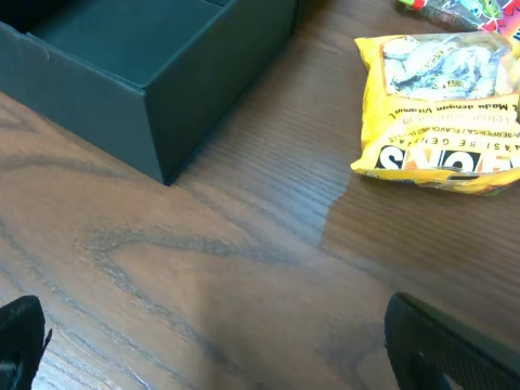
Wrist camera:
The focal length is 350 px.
Is the yellow snack packet at (446, 142) higher or lower than the gripper's aim point in the wrist camera, and by what distance?
Up 19mm.
In order to align with the yellow snack packet at (446, 142), should the arm translate left or right?
Right.
50mm forward along the gripper axis — would that still leave it short of the yellow snack packet at (446, 142)? Write 1 for yes and 0 for no.
1
